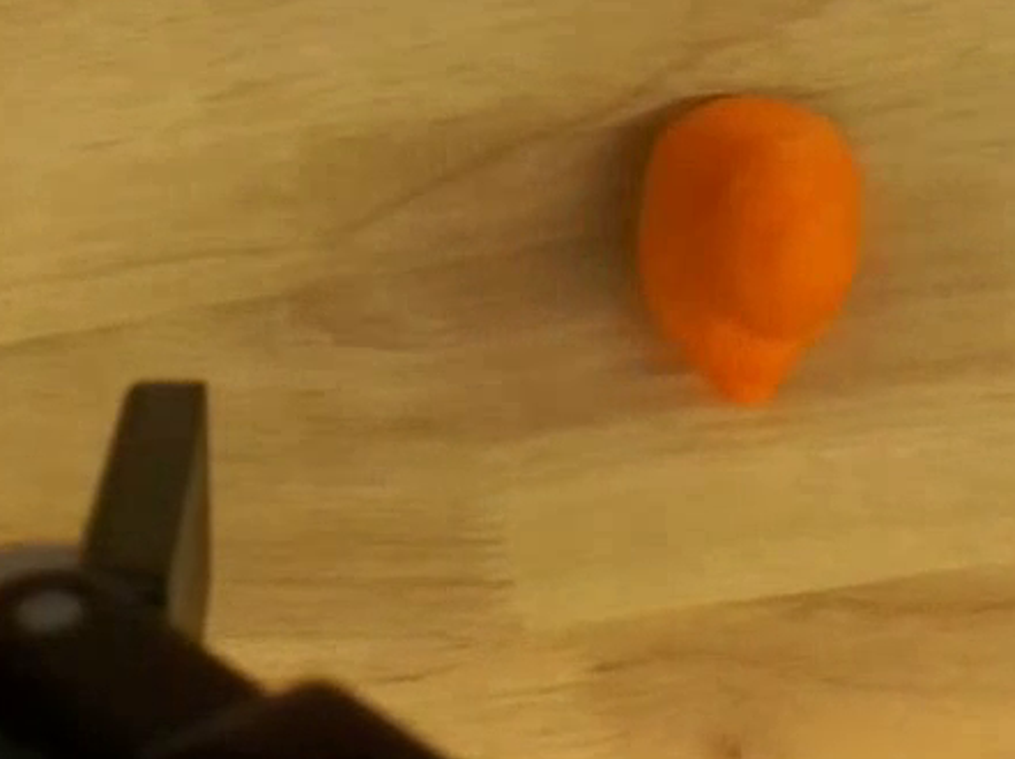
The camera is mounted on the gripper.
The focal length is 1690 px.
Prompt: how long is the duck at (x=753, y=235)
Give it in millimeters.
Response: Approx. 51 millimeters.

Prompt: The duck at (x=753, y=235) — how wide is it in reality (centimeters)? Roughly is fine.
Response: Approx. 4 centimeters.

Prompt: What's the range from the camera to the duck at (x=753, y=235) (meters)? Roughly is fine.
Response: Approx. 0.26 meters.

